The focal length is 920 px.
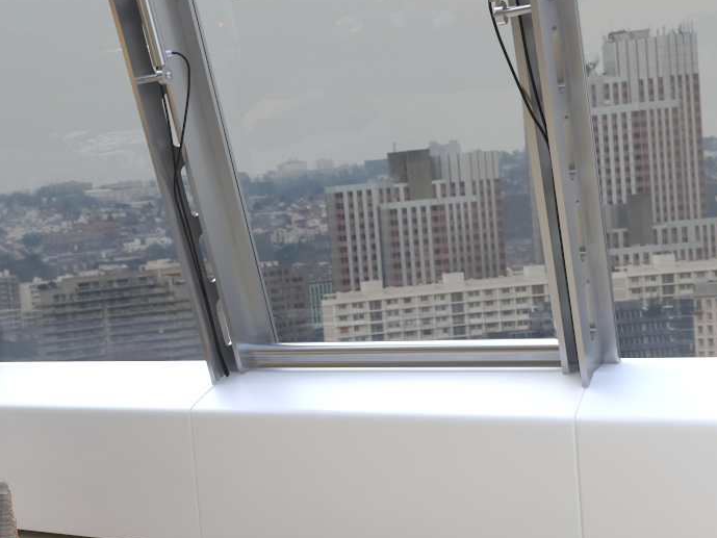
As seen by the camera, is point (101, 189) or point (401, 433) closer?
point (401, 433)

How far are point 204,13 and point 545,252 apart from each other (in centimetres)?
163

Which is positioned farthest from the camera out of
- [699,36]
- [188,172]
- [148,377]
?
[148,377]

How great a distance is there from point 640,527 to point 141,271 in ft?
7.95

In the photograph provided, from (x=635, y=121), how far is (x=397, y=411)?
1.30 meters

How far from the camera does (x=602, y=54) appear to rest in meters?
3.13

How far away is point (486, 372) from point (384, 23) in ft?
4.41

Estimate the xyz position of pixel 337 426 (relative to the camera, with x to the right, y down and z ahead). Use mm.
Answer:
(-78, 585, 3429)

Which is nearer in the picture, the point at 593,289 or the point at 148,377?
the point at 593,289

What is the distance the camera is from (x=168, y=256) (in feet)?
13.6

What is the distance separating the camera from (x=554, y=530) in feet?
10.2

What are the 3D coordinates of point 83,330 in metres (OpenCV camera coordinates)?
(-1.36, 0.30, 4.52)

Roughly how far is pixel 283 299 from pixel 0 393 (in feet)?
4.83

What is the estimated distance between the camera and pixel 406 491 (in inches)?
131

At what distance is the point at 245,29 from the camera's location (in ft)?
11.8

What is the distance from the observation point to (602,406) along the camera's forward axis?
3095 millimetres

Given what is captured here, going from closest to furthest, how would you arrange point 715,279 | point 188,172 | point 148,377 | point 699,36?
1. point 699,36
2. point 715,279
3. point 188,172
4. point 148,377

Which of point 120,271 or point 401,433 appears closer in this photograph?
point 401,433

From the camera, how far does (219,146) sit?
378 cm

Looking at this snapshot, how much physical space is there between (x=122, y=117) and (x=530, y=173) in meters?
1.78

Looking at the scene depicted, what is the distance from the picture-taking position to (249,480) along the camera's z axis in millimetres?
3612

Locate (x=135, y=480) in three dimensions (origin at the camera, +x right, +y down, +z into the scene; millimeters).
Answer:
(-941, 893, 3853)

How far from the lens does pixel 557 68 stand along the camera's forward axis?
312 centimetres
